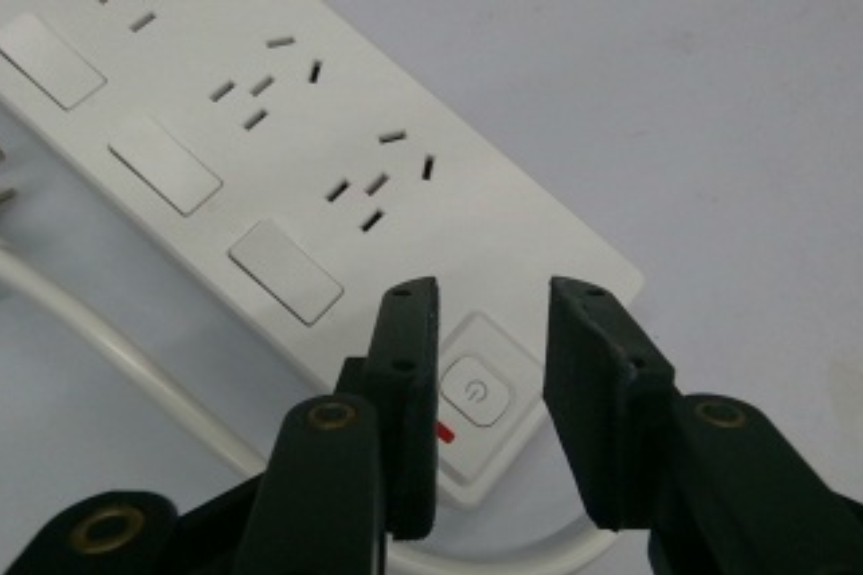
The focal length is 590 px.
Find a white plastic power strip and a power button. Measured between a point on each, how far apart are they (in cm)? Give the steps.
White plastic power strip: pixel (262, 141), depth ≈ 16.3 cm
Power button: pixel (477, 390), depth ≈ 15.1 cm
Difference across the image ≈ 9.1 cm
Depth difference = 16.3 - 15.1 = 1.2 cm
Distance = √(difference across the image² + depth difference²) = √(9.1² + 1.2²) = 9.2 cm
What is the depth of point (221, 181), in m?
0.158
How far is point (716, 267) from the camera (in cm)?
20.1
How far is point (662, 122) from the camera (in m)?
0.213
